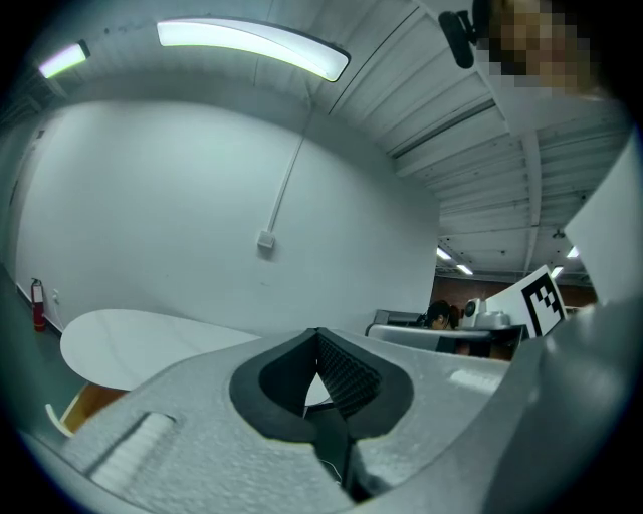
Prompt: Estimate the camera's range to the spot at 336,306. Use centimeters. Roughly is fine. Digits only.
Response: 109

Prompt: How far does the spot at 206,336 lie from the point of view of this shot? Use centimeters. Roughly is fine. Digits only.
Response: 62

Prompt: which is deeper the spot at 220,256 or the spot at 362,266
Response: spot at 362,266

Prompt: Verify: the spot at 268,178 has smaller depth from the camera than the spot at 349,254. Yes or no?
Response: Yes

Prompt: what is distance of the spot at 263,142 to the camera
Use centimeters. Roughly is fine. Digits only.
Response: 87

